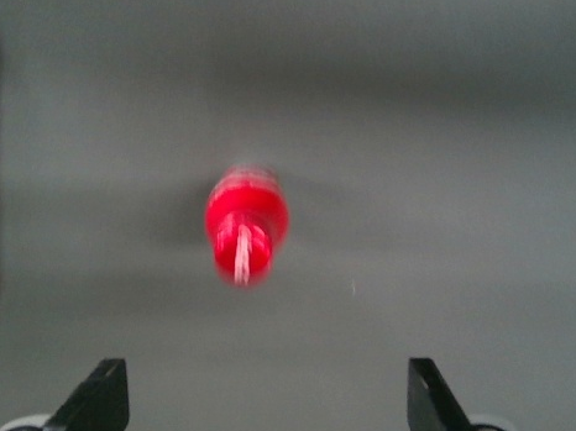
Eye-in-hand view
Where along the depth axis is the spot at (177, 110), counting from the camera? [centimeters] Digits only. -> 37.9
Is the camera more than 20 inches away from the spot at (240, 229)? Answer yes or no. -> No.
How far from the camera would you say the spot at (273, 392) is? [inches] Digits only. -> 16.7
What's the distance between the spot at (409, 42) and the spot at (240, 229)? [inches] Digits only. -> 8.6
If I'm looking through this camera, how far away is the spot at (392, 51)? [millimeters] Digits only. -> 379
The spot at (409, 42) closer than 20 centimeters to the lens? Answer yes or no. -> No.
